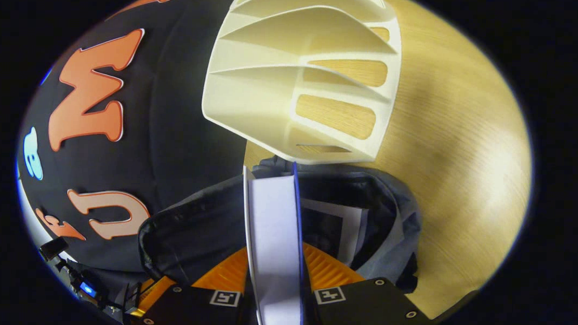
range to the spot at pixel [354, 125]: 235 mm
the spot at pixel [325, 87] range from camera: 271 mm
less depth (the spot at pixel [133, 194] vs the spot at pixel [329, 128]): the spot at pixel [329, 128]
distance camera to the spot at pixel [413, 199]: 166 mm
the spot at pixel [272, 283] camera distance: 91 mm
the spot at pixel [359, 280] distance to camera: 72 mm
